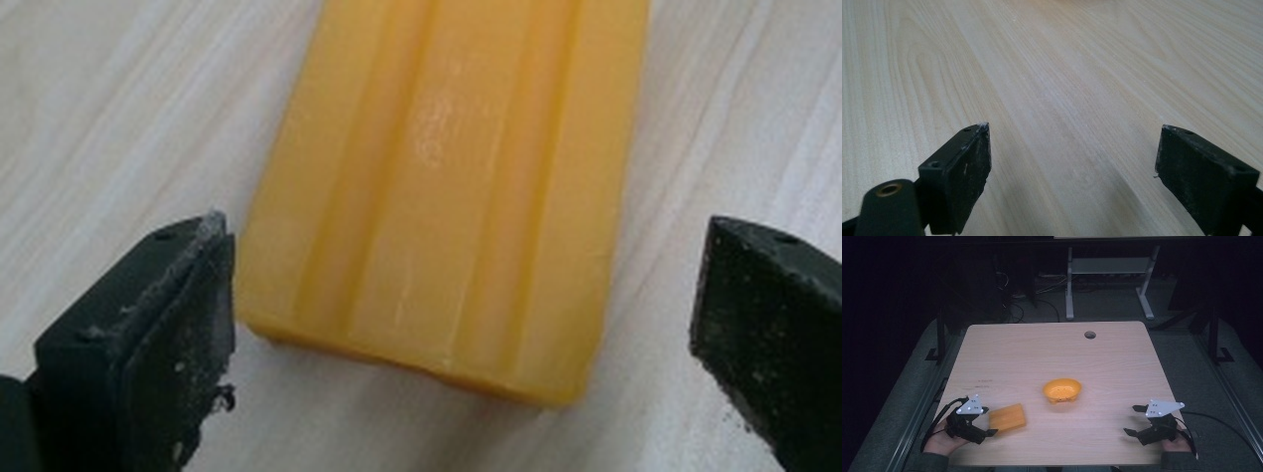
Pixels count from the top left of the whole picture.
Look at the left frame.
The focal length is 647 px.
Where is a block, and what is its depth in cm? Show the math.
Pixel: (453, 138)
Edge pixels: (284, 115), (624, 176)
Size in pixels = sqrt((624 - 284)**2 + (176 - 115)**2) = 345 px
Actual size ~ 6.9 cm
Distance from the camera = focal length * actual size / size in pixels = 647 * 6.9 / 345 = 12.9 cm
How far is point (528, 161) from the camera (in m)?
0.128
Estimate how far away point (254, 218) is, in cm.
12.5
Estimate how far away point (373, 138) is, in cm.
13.1
